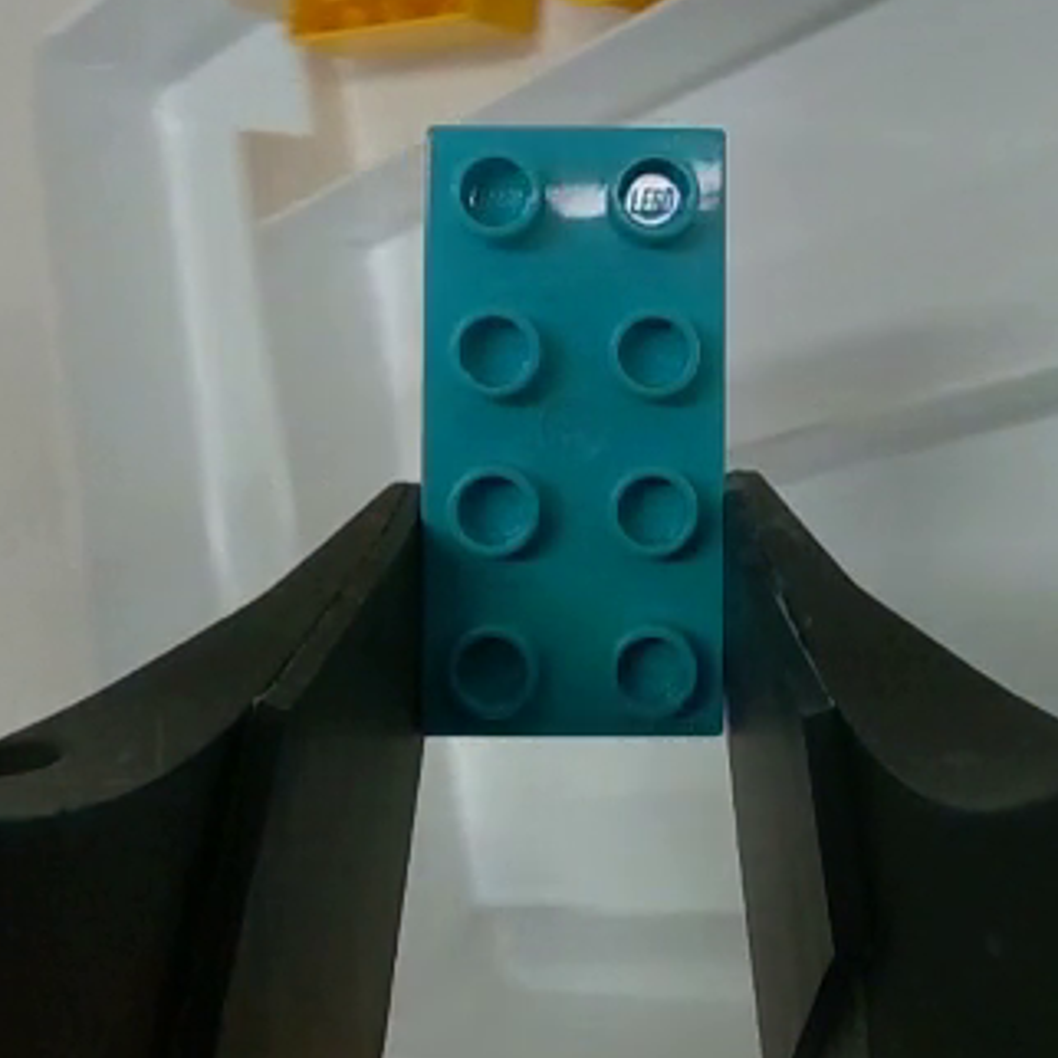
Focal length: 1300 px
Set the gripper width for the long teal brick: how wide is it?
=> 0.030 metres
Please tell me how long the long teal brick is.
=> 0.062 metres
